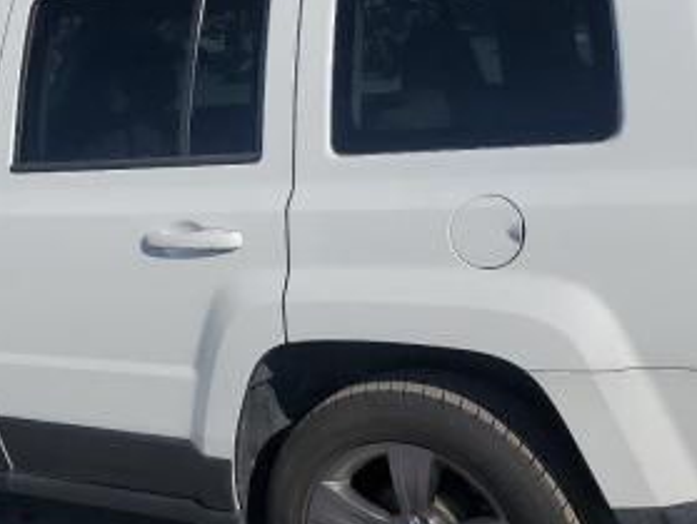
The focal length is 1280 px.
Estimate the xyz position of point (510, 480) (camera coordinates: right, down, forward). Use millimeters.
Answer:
(381, 517, 3047)

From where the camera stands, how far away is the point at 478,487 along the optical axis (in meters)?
3.12

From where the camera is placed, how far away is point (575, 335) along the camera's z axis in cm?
289

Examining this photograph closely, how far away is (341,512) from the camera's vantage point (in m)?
3.30

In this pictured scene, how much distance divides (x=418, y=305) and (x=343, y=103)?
55 centimetres

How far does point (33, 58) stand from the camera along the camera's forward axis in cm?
362

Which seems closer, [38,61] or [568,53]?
[568,53]

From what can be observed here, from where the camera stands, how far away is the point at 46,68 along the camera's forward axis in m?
3.61

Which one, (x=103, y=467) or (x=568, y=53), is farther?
(x=103, y=467)

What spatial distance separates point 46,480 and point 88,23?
4.45 feet

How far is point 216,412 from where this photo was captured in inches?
132

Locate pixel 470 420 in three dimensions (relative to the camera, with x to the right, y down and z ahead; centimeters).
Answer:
(29, 38, 307)

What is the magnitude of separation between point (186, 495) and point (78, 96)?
116cm

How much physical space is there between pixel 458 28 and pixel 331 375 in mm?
940

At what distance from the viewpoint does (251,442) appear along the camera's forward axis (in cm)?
338

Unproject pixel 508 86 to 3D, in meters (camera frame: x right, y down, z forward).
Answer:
(0.37, -0.41, 3.03)

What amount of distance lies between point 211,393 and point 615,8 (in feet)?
4.53

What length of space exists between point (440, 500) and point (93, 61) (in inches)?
60.8

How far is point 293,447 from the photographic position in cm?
331

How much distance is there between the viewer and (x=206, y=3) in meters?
3.38
